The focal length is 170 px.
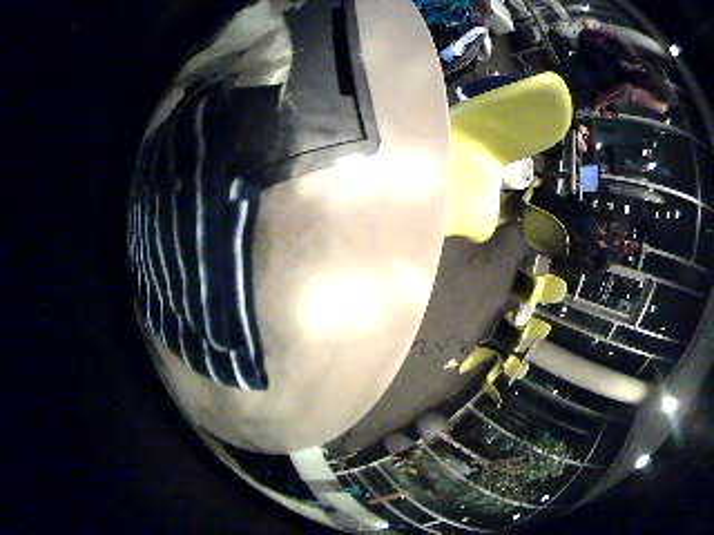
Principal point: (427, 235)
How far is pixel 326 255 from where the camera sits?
0.119 meters

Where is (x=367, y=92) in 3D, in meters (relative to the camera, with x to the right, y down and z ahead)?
(-0.050, -0.116, 0.104)

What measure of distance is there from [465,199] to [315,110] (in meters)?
0.622

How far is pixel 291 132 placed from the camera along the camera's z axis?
0.082 m

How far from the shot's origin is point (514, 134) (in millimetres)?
531

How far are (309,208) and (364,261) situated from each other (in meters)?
0.064

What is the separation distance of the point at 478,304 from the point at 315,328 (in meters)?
2.009

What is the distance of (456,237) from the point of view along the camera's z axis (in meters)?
1.368

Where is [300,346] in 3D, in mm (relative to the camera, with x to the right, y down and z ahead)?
(-117, 102, 110)

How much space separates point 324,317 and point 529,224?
49.36 inches

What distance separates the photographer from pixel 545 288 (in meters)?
2.255

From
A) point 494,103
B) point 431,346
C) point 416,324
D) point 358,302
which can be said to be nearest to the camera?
point 358,302

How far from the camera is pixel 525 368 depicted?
2289 millimetres

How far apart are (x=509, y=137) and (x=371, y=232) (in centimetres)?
66.9

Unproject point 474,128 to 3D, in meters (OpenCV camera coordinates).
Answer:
(0.164, -0.385, 0.525)

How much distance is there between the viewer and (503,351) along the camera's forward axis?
2279mm

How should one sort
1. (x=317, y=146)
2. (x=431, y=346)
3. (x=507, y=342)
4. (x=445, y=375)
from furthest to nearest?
1. (x=507, y=342)
2. (x=445, y=375)
3. (x=431, y=346)
4. (x=317, y=146)

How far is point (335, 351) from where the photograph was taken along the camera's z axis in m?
0.134

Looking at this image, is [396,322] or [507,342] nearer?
[396,322]

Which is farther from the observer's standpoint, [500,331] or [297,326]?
[500,331]

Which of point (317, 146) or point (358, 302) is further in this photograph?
point (358, 302)

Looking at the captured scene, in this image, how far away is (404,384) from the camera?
1399 mm

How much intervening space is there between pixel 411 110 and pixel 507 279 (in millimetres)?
2532
